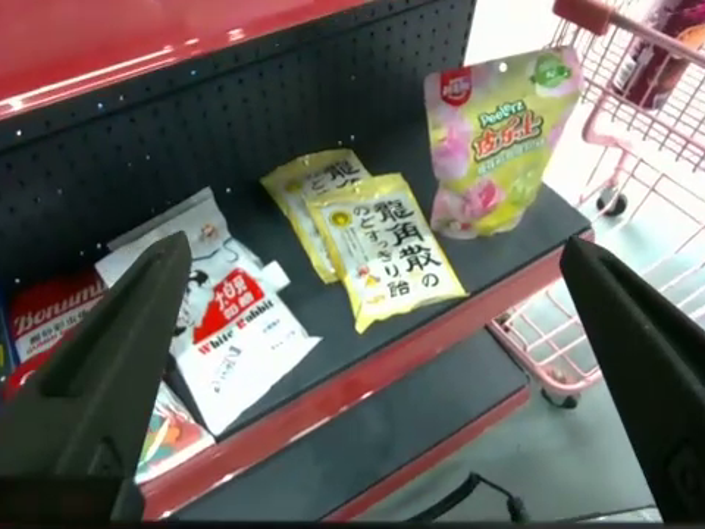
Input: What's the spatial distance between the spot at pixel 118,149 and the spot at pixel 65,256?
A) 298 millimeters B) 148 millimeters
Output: B)
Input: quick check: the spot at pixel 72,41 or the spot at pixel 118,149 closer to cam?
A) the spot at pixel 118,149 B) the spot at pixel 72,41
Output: B)
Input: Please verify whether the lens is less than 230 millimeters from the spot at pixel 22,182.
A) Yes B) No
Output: B)
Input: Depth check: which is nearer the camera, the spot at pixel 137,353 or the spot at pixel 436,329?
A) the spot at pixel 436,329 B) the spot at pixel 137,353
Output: B)
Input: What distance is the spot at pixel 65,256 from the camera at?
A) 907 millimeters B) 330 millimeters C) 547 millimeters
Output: C)
